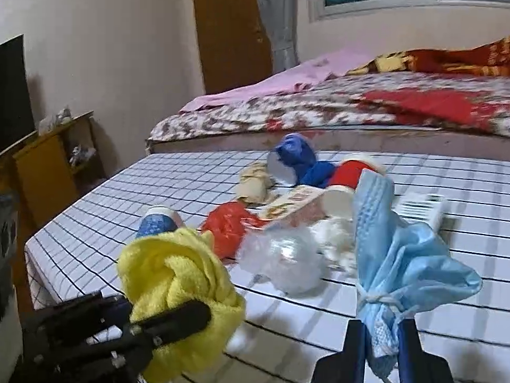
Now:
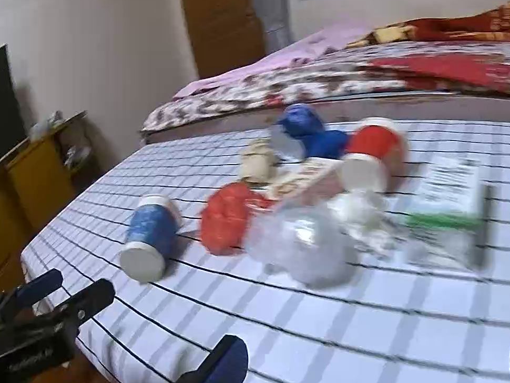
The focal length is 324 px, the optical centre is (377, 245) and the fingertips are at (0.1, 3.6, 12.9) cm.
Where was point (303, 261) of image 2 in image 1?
[285, 274]
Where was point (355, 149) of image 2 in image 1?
[337, 180]
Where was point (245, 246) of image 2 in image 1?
[238, 258]
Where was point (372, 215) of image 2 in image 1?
[344, 239]
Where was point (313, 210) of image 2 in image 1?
[296, 232]
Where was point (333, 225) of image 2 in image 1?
[312, 246]
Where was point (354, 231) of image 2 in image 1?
[328, 252]
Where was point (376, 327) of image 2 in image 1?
[335, 330]
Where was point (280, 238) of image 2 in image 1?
[267, 254]
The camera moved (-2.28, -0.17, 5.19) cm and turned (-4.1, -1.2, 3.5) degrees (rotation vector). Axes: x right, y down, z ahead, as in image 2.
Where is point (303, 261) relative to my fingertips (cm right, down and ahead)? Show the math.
In image 1: (285, 274)
Lens distortion: too large to triangulate
Depth by eye ≈ 24.0 cm
Right of the camera = (x - centre x) · depth / focal length = (303 - 377) · 24.0 / 324 = -5.5 cm
Down from the camera = (y - centre y) · depth / focal length = (261 - 245) · 24.0 / 324 = 1.2 cm
Offset = (right, down, depth) - fingertips = (-5.5, 1.2, 24.0) - (0.1, 3.6, 12.9) = (-5.6, -2.4, 11.1) cm
Between the fingers? no
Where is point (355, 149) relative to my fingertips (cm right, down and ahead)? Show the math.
In image 1: (337, 180)
Lens distortion: small
With the camera's turn undone = (337, 180) rotated by (4.1, 1.2, -3.5) degrees = (339, 158)
Disparity in x = 339 - 355 = -16 px
Pixels from centre = 339 - 377 = -38 px
Depth = (focal length · move right - pixels from centre · move ahead) / disparity = (324 · (-2.28) - (-38) · 5.19) / (-16) = (-738.72 - (-197.22)) / (-16) = -541.5 / (-16) = 33.8 cm
Right of the camera ≈ -2.4 cm
Down from the camera ≈ -10.4 cm
Offset = (right, down, depth) - fingertips = (-2.4, -10.4, 33.8) - (0.1, 3.6, 12.9) = (-2.5, -14.0, 20.9) cm
Between the fingers? no
